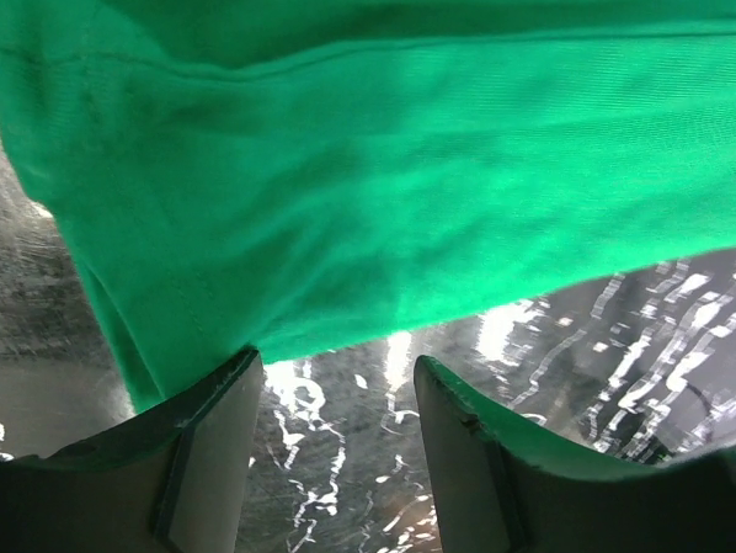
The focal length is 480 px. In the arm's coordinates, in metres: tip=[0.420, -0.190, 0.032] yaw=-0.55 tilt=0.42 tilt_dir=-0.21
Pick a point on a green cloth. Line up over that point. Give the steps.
Green cloth: at (286, 177)
Where the gripper would land: (327, 342)
Error right in the picture ≈ -0.010 m
Error up in the picture ≈ 0.061 m
Picture right, in the arm's axes = (cos(yaw), sin(yaw)) = (cos(-0.55), sin(-0.55)) = (0.853, -0.523)
Picture up, in the arm's axes = (-sin(yaw), cos(yaw)) = (0.523, 0.853)
Move = error right × picture right + error up × picture up = -0.010 × (0.853, -0.523) + 0.061 × (0.523, 0.853) = (0.023, 0.057) m
Goal = tip + move = (0.420, -0.190) + (0.023, 0.057) = (0.443, -0.133) m
Distance to move = √(0.023² + 0.057²) = 0.061 m
Lined up before moving (within 0.02 m)? 0.061 ≥ 0.02, so no
